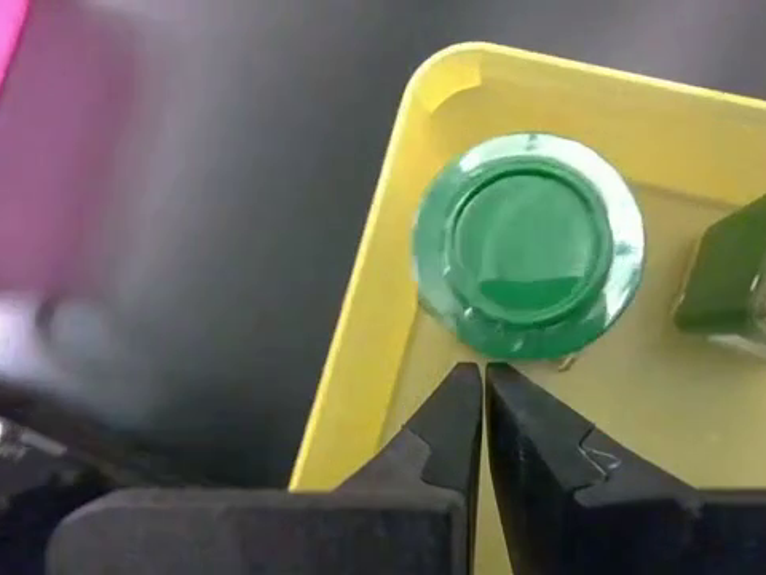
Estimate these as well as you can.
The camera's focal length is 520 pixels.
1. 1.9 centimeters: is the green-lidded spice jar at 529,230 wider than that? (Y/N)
Y
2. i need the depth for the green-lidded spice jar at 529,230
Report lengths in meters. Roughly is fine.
0.09
